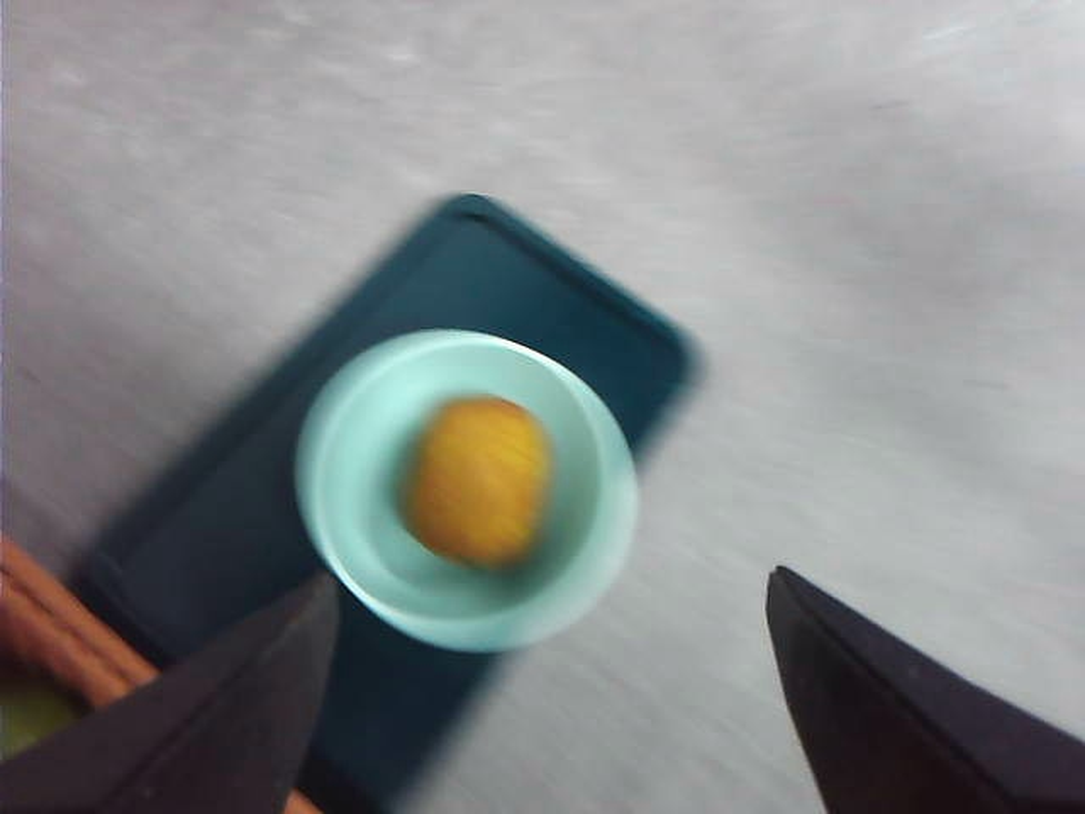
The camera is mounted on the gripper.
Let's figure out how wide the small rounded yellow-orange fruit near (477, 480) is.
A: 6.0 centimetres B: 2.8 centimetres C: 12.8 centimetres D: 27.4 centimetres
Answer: A
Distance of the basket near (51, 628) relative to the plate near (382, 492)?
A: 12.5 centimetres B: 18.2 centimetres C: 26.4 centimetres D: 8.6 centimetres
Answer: A
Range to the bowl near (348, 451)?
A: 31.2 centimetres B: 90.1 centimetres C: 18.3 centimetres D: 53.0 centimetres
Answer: A
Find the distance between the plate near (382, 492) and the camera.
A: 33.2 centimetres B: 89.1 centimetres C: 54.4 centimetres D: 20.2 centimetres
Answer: A
